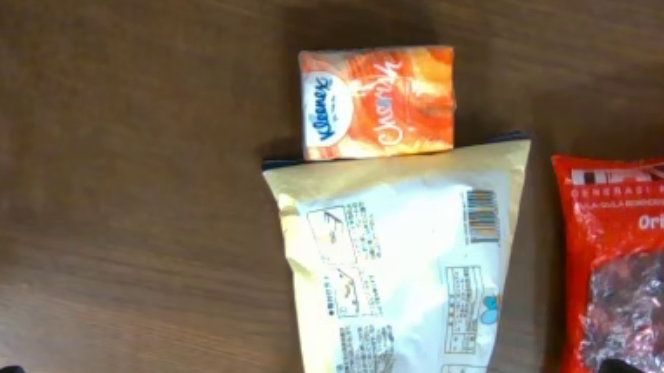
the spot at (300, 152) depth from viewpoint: 30.4 centimetres
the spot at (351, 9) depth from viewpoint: 29.4 centimetres
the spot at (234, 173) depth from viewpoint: 30.5 centimetres
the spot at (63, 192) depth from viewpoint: 30.4 centimetres
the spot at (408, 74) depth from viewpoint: 27.0 centimetres
